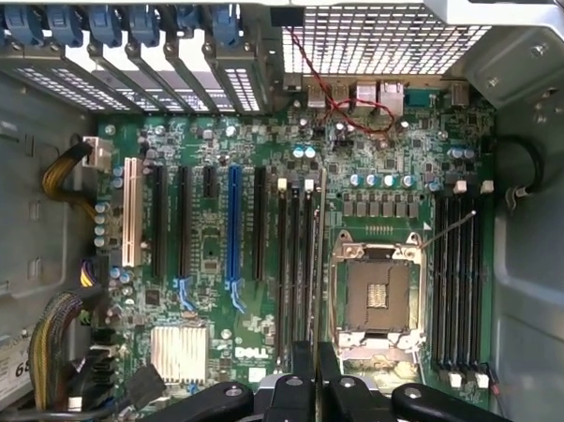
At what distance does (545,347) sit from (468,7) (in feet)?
0.685

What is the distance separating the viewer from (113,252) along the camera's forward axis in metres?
0.301

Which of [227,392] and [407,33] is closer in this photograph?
[227,392]

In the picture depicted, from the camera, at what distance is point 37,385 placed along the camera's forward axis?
223mm

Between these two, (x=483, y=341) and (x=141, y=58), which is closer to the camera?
(x=141, y=58)

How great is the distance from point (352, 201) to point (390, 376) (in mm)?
145

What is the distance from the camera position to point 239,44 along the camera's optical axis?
0.190 meters

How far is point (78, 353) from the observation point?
294 mm

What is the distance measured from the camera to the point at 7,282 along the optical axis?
0.221 meters

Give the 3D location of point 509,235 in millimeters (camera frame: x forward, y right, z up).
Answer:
(278, 173, -19)

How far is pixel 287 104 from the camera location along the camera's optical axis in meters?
0.300

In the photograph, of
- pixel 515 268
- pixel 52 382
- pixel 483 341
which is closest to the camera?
pixel 52 382

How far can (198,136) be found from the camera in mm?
303

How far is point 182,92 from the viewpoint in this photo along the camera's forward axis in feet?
0.825

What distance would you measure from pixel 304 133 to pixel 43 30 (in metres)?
0.182

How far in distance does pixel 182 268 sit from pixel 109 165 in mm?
104

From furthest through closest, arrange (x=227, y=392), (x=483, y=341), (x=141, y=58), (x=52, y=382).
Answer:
(x=483, y=341), (x=52, y=382), (x=141, y=58), (x=227, y=392)

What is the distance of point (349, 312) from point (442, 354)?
81 mm

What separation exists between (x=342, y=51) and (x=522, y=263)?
194 mm

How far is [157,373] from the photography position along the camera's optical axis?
0.860 ft

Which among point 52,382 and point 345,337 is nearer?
point 52,382

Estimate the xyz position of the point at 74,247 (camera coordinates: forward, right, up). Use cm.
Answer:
(28.6, -16.2, -2.9)

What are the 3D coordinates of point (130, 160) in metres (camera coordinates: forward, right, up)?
(0.289, -0.119, 0.040)
